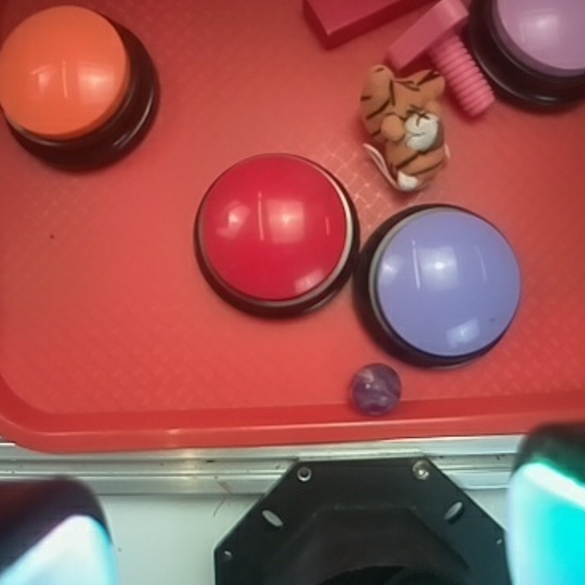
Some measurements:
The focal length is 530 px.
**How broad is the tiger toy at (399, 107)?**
4 centimetres.

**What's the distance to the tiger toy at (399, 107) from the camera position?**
26 centimetres.

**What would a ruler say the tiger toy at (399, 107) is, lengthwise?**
6 centimetres.

